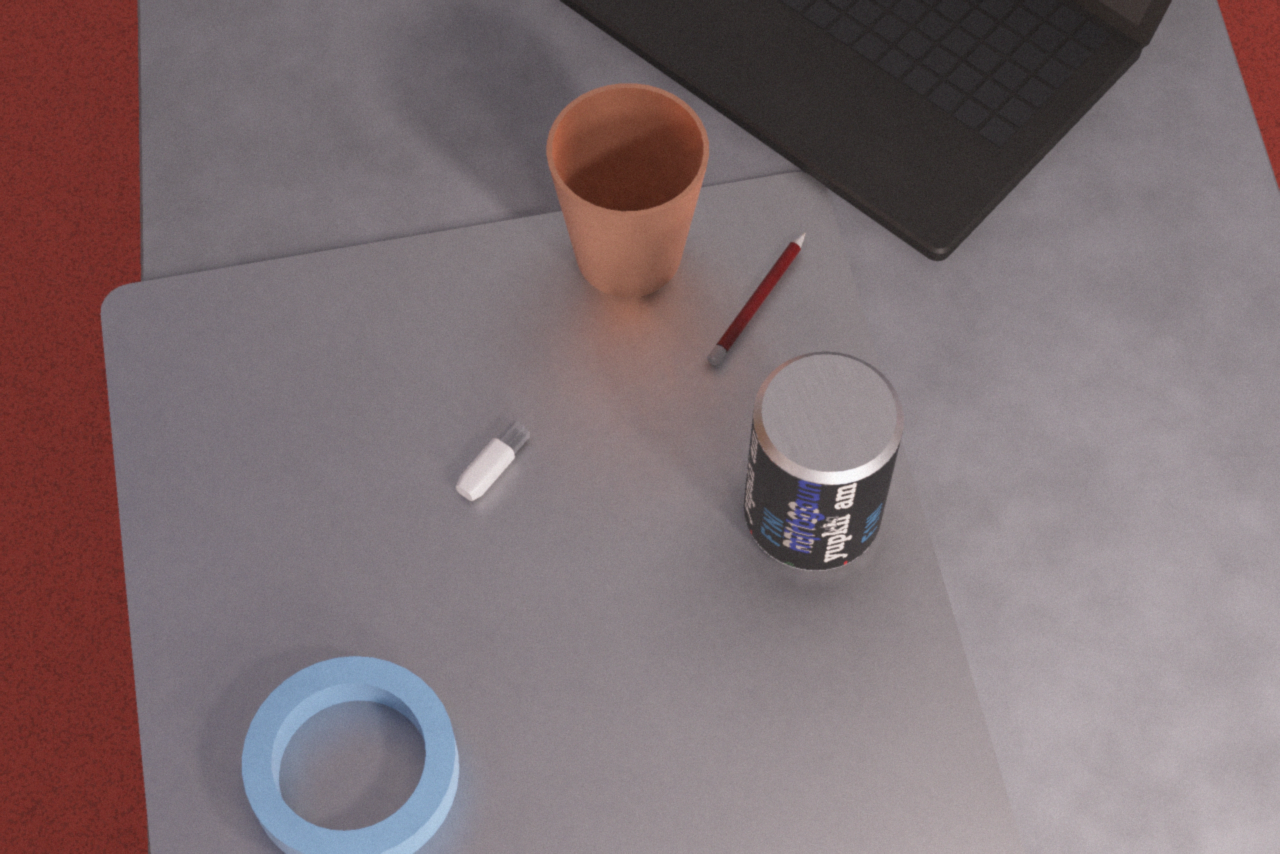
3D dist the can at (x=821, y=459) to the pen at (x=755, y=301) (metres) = 0.186
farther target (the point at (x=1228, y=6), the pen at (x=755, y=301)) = point at (x=1228, y=6)
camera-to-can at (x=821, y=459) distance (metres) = 0.997
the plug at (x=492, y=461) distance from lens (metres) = 1.107
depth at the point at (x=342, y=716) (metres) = 1.051
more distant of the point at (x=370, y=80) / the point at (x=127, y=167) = point at (x=127, y=167)
